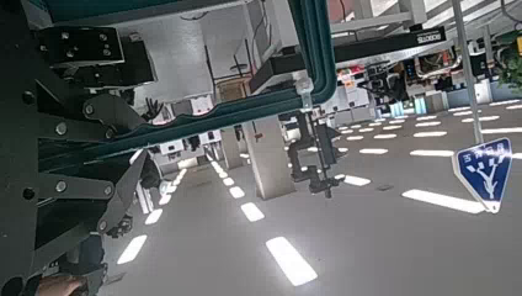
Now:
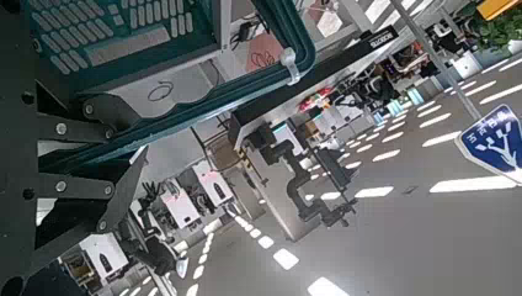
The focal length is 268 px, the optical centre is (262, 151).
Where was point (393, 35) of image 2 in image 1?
[441, 37]
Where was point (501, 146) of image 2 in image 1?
[488, 173]
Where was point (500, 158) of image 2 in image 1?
[482, 183]
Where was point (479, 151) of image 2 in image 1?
[468, 171]
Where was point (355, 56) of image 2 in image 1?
[397, 45]
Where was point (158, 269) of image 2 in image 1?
[143, 182]
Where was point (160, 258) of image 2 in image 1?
[148, 173]
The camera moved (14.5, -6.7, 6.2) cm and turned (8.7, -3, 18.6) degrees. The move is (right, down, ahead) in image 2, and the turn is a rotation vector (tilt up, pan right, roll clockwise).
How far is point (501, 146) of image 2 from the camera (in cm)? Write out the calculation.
Same point in image 1: (488, 173)
Lens distortion: small
With the camera's turn undone = (488, 173) rotated by (-8.7, 3, -18.6) degrees = (515, 136)
Shift in x = 515 − 501 = 14 px
Pixels from centre = 515 − 262 = 253 px
Depth = (focal length × move right − pixels from centre × move ahead) / shift = (268 × 14.5 − 253 × 6.2) / 14 = (3886 − 1568.6) / 14 = 2317.4 / 14 = 165.5 cm
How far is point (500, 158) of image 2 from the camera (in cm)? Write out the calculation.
Same point in image 1: (482, 183)
Lens distortion: small
With the camera's turn undone = (482, 183) rotated by (-8.7, 3, -18.6) degrees = (514, 148)
Shift in x = 514 − 500 = 14 px
Pixels from centre = 514 − 262 = 252 px
Depth = (focal length × move right − pixels from centre × move ahead) / shift = (268 × 14.5 − 252 × 6.2) / 14 = (3886 − 1562.4) / 14 = 2323.6 / 14 = 166.0 cm
